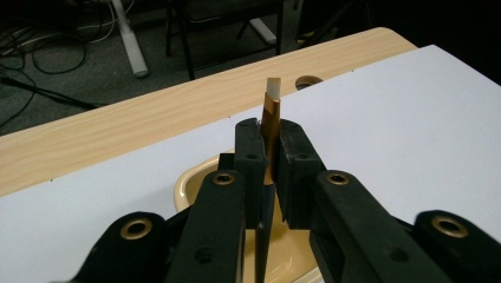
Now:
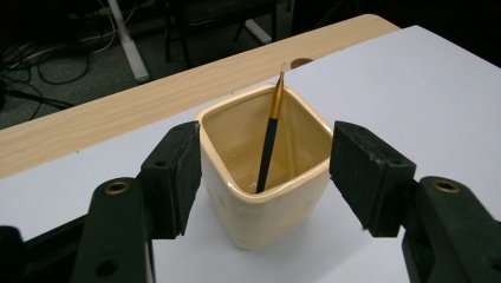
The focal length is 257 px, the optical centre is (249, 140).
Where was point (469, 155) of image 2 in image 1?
[488, 204]
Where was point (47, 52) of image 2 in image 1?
[43, 39]
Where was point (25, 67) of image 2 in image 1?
[19, 54]
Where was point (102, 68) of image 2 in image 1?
[99, 60]
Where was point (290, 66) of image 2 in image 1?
[295, 86]
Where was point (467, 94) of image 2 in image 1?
[486, 130]
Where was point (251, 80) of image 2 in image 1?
[251, 99]
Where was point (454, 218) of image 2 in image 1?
on the gripper
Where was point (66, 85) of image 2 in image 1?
[61, 75]
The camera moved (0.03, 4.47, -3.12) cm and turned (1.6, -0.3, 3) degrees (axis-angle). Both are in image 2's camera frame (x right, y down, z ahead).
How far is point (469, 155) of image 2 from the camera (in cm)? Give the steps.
In image 1: (488, 204)
Lens distortion: small
Corrected for the turn = (488, 204) rotated by (-1.6, 0.3, -3) degrees = (495, 199)
Disparity in y = 199 - 155 = 44 px
Pixels from centre = 199 - 140 = 59 px
Depth = (focal length * move down - pixels from centre * move ahead) / disparity = (257 * 4.47 - 59 * (-3.12)) / 44 = (1148.79 - (-184.08)) / 44 = 1332.87 / 44 = 30.3 cm
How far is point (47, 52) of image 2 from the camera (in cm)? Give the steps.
In image 1: (43, 39)
Lens distortion: small
Corrected for the turn = (43, 39) rotated by (-1.6, 0.3, -3) degrees = (42, 58)
Disparity in y = 58 - 52 = 6 px, too small to triangulate
Estimated depth: about 143.1 cm
